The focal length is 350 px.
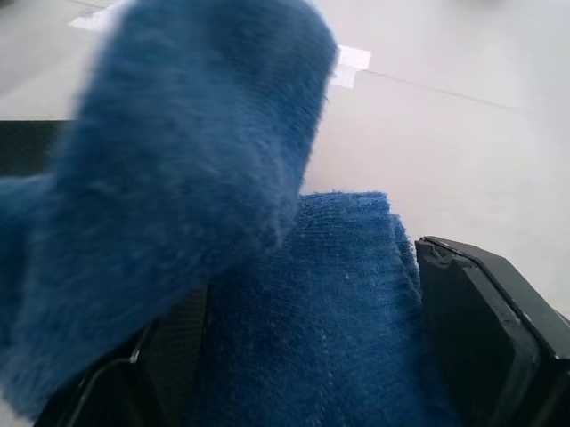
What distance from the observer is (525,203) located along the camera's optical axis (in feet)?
0.472

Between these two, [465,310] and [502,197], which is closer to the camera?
[465,310]

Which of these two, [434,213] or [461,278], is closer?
[461,278]

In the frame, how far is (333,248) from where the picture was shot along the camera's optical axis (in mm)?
100

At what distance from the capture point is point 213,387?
0.079 m

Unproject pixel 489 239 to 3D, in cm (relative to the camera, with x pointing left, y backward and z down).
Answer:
(-7.6, -12.8, 0.9)

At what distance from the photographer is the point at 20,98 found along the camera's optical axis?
5.97 inches

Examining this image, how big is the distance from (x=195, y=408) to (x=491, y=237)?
0.115m

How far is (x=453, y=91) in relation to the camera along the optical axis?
204 mm

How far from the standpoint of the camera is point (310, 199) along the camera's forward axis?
10.7cm

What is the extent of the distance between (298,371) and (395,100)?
156 millimetres

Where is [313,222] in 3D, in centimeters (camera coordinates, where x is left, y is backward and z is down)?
(-0.9, -10.3, 0.2)

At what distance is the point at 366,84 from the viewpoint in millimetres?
196

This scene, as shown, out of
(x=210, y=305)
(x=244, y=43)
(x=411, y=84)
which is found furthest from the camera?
(x=411, y=84)

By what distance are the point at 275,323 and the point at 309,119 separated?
4.9 cm

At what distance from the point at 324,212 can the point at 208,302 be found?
4.2cm

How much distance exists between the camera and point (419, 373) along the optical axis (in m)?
0.080

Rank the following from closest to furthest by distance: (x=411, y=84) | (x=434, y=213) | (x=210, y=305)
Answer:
(x=210, y=305)
(x=434, y=213)
(x=411, y=84)

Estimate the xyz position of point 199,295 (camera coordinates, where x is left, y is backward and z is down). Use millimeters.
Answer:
(19, -82, 19)

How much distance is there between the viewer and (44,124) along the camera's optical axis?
0.221 ft

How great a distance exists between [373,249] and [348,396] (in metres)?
0.040

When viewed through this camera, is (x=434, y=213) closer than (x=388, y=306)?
No

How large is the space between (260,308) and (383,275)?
35 mm
